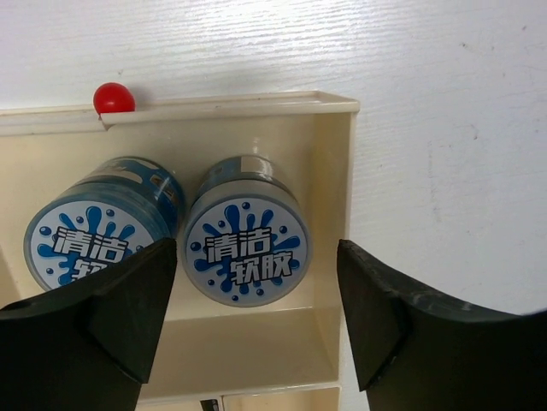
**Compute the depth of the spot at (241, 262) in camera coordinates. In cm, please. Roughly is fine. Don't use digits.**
sixteen centimetres

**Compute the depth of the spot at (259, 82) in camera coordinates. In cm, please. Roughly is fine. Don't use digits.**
twenty centimetres

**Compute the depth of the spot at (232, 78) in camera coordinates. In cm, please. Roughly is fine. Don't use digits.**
twenty centimetres

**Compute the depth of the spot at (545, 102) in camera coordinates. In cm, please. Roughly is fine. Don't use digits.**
twenty-two centimetres

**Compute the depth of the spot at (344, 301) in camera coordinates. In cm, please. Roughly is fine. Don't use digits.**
thirteen centimetres

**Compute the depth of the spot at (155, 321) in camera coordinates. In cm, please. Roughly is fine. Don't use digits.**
twelve centimetres

